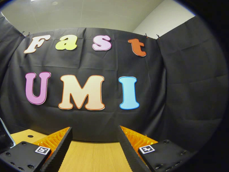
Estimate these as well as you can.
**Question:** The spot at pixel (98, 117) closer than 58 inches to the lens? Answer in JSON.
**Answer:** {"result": true}

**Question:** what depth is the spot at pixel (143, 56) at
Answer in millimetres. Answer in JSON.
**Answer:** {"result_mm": 916}

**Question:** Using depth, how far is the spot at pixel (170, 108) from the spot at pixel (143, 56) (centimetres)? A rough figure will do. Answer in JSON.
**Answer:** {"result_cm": 69}

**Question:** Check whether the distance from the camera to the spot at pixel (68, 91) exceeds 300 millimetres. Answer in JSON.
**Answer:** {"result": true}

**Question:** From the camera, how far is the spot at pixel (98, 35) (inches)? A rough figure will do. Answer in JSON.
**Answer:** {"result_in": 33}

